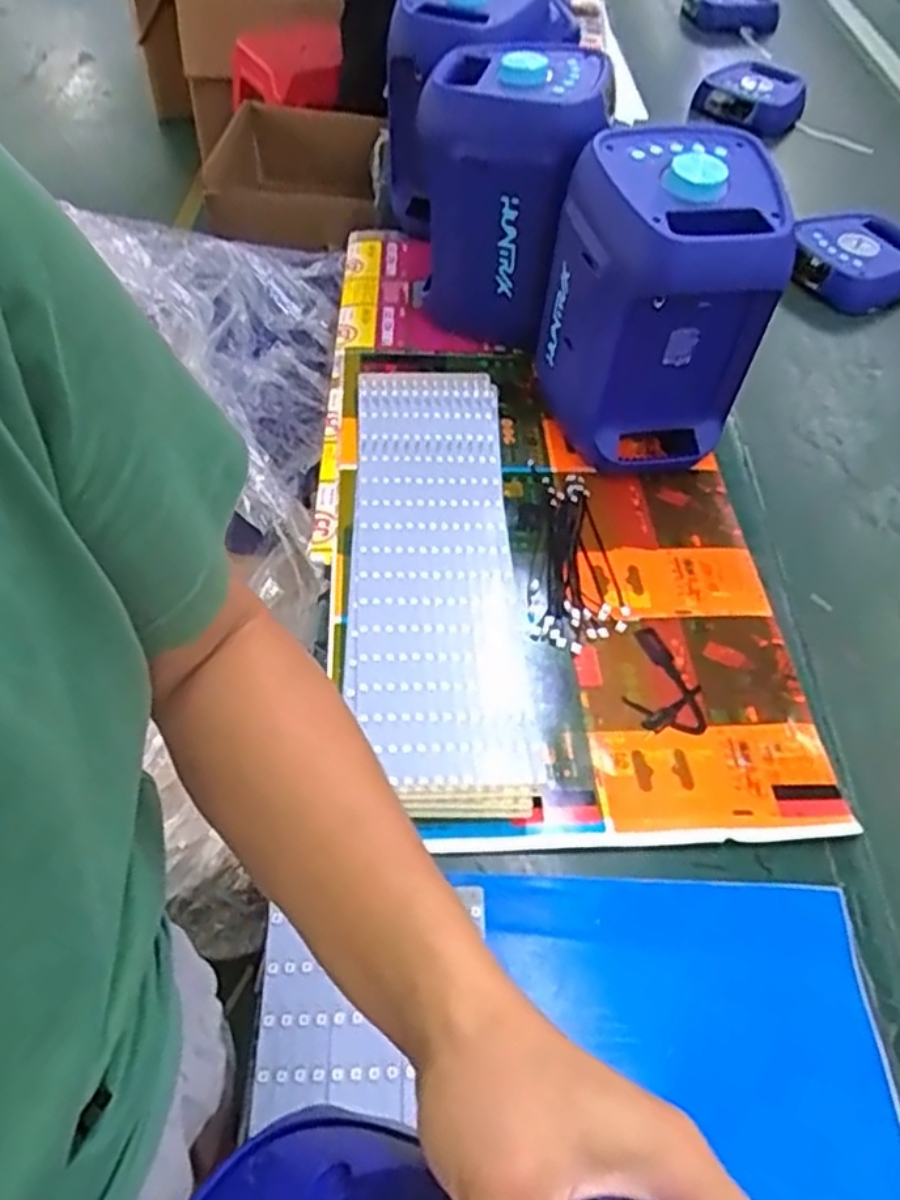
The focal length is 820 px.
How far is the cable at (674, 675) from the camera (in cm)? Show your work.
Edge pixels: (633, 635), (706, 728)
True size ≈ 9.5 cm
Size in pixels = √((706 - 633)² + (728 - 635)²) = 118 px
Distance from the camera = focal length × true size / size in pixels = 820 × 9.5 / 118 = 66.0 cm
